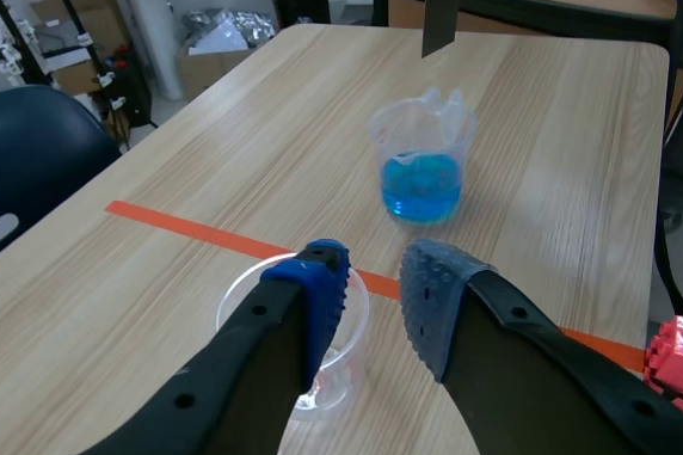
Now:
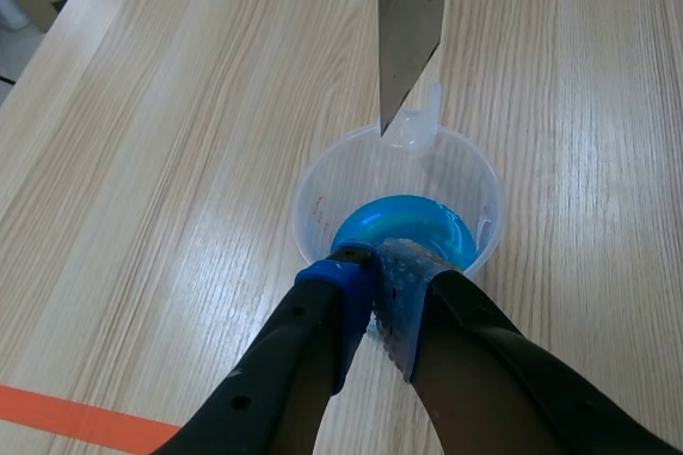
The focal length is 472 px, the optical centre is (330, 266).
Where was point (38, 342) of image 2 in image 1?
[195, 200]
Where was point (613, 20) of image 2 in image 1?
[585, 107]
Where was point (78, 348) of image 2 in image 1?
[218, 205]
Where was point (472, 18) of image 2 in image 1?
[499, 94]
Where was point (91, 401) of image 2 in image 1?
[220, 227]
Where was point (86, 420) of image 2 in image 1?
[215, 235]
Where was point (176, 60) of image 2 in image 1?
[312, 89]
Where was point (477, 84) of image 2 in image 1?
[492, 124]
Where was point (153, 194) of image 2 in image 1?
[281, 146]
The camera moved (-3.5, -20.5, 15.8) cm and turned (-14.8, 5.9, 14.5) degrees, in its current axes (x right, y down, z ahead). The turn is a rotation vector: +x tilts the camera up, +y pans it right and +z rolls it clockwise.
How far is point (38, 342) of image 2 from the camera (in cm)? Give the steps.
In image 1: (195, 200)
Lens distortion: small
Corrected for the turn = (195, 200) rotated by (14.8, -5.9, -14.5) degrees = (100, 112)
Shift in y = 112 - 342 = -230 px
Pixels from centre = 112 - 266 = -154 px
Depth = (focal length * move down - pixels from centre * move ahead) / shift = (472 * (-20.5) - (-154) * 15.8) / (-230) = (-9676 - (-2433.2)) / (-230) = -7242.8 / (-230) = 31.5 cm
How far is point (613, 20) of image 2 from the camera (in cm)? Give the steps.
In image 1: (585, 107)
Lens distortion: small
Corrected for the turn = (585, 107) rotated by (14.8, -5.9, -14.5) degrees = (490, -95)
Shift in x = 490 - 613 = -123 px
Pixels from centre = 490 - 330 = 160 px
Depth = (focal length * move right - pixels from centre * move ahead) / shift = (472 * (-3.5) - 160 * 15.8) / (-123) = (-1652 - 2528) / (-123) = -4180 / (-123) = 34.0 cm
